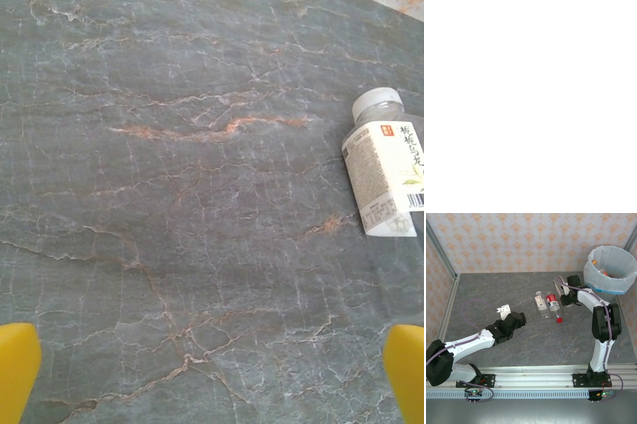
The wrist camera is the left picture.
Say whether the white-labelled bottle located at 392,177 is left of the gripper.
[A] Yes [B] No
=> B
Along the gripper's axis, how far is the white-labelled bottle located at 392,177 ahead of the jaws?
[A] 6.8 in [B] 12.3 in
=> A
